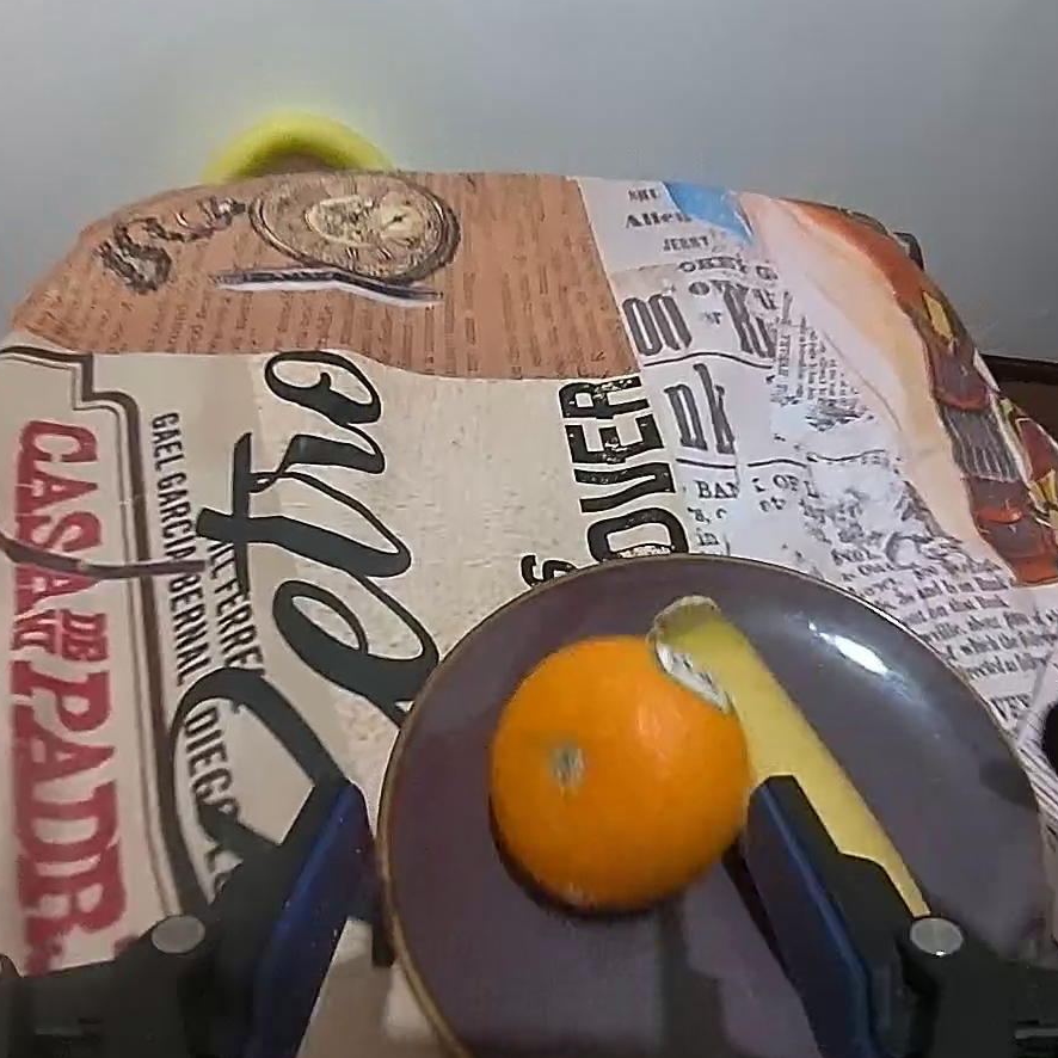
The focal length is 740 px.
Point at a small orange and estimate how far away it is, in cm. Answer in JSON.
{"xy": [621, 772], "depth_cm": 16.0}
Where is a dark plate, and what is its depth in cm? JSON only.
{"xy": [654, 1041], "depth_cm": 15.5}
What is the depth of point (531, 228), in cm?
43.4
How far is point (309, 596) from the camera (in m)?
0.239
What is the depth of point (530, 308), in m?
0.385
